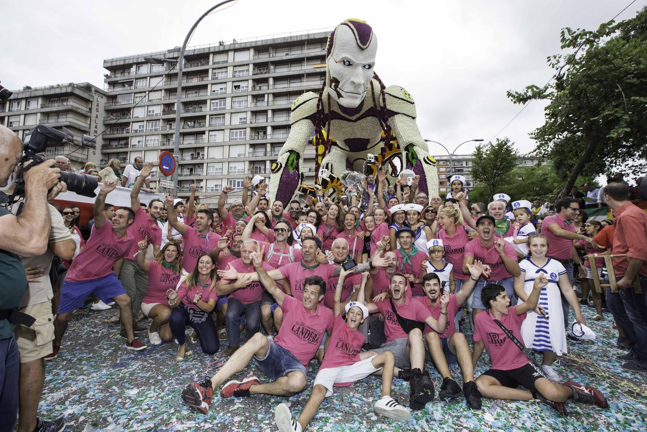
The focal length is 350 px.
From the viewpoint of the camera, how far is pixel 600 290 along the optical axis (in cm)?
370

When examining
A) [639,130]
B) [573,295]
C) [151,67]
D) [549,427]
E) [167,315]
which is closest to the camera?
[549,427]

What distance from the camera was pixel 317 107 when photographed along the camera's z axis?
268 inches

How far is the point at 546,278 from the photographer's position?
11.1ft

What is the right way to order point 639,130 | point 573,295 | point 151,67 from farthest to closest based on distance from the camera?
point 151,67 > point 639,130 > point 573,295

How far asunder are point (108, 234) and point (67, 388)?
66.4 inches

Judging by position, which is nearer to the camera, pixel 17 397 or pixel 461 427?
pixel 17 397

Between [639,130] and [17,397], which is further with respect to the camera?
[639,130]

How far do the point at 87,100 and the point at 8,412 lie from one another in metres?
47.8

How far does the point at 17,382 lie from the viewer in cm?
192

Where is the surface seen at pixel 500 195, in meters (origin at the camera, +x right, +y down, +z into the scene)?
(2.54, -0.30, 4.99)

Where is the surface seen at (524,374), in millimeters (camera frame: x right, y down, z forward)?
(1752, 1380, 3039)

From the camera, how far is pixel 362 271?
379 centimetres

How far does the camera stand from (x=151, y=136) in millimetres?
38781

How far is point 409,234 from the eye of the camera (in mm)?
4309

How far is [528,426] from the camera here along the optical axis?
2.70 metres

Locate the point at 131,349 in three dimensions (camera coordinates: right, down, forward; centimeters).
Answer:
(-222, 155, 403)

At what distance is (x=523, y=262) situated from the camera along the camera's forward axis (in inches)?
148

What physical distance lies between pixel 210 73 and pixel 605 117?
3704cm

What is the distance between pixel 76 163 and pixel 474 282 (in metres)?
42.1

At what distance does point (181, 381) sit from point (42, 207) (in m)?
2.27

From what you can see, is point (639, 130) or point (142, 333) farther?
point (639, 130)

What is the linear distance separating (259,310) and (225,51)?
40.3 metres
